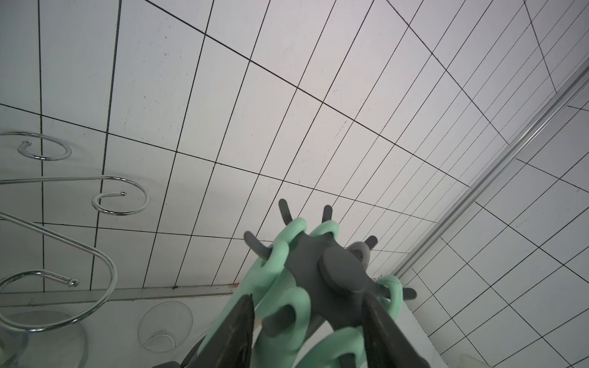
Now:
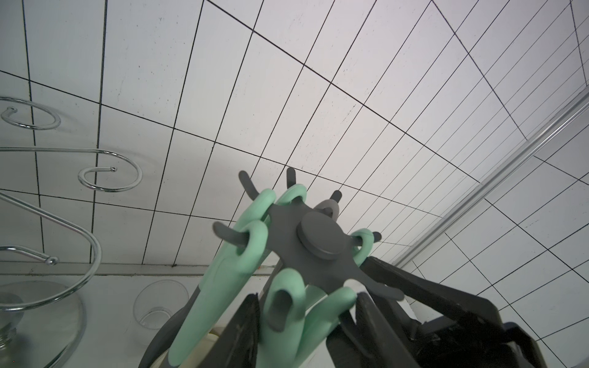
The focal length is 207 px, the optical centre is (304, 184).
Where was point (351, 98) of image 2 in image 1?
[342, 115]
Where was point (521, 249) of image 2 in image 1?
[514, 249]
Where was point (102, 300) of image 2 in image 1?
[104, 326]
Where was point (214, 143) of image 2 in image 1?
[215, 163]
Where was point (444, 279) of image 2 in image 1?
[444, 284]
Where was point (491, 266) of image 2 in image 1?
[488, 268]
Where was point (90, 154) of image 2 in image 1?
[95, 180]
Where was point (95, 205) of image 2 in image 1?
[98, 230]
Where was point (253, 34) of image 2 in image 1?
[250, 63]
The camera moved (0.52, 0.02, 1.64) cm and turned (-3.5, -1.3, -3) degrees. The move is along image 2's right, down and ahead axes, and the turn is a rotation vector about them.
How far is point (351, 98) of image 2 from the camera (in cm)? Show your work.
Same point in image 1: (342, 115)
Lens distortion: small
Without the rotation = (342, 115) rotated by (3.5, 1.3, 3) degrees = (352, 103)
Shift in y = 103 - 98 = 5 px, too small to triangulate
Estimated depth ~ 36.1 cm
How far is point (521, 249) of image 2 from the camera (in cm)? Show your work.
Same point in image 1: (514, 249)
Lens distortion: small
Without the rotation = (514, 249) rotated by (3.5, 1.3, 3) degrees = (516, 248)
Shift in x = 516 - 521 = -5 px, too small to triangulate
Estimated depth ~ 57.6 cm
